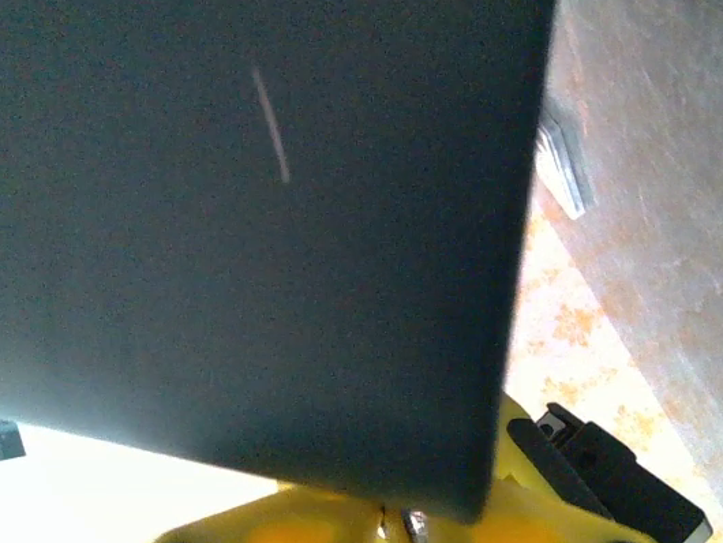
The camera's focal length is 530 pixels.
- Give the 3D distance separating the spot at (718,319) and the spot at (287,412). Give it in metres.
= 0.228
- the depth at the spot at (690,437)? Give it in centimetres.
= 46.8
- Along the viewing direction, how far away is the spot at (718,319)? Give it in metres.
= 0.221
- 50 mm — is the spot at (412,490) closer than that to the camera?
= No.
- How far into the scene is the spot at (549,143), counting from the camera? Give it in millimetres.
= 328
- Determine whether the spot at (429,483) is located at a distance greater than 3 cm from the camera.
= Yes.
